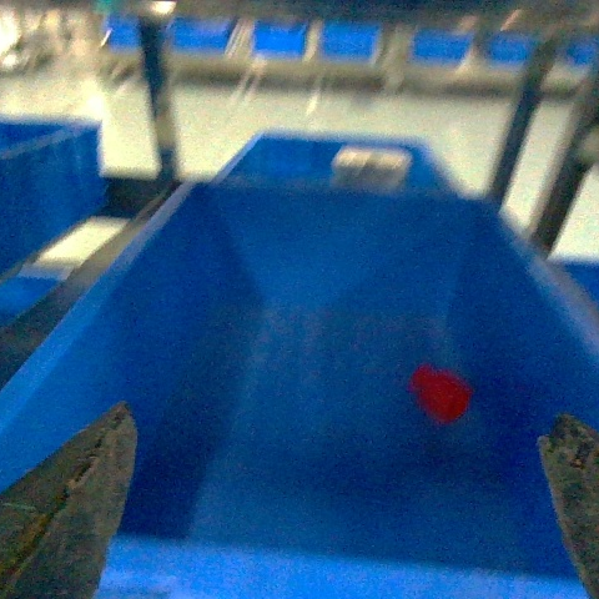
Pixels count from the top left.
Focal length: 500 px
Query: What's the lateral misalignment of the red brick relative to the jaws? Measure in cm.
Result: 13.1 right
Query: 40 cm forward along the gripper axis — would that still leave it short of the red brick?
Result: No.
